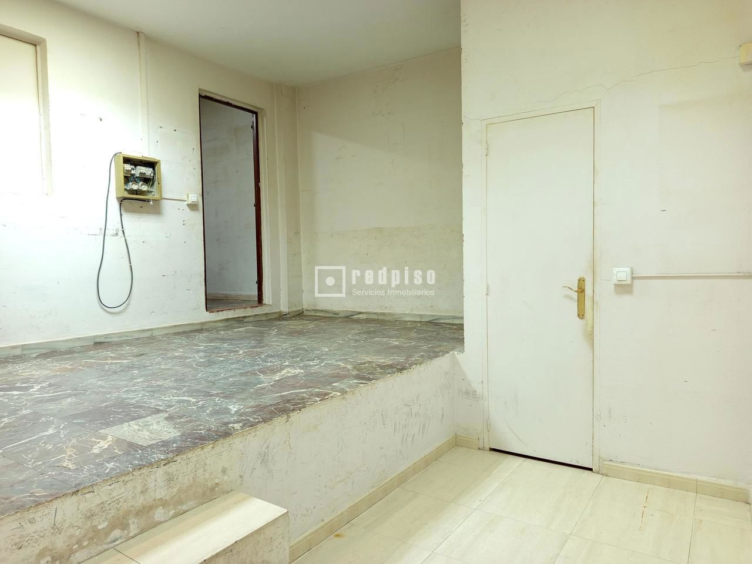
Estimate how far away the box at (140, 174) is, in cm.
428.6
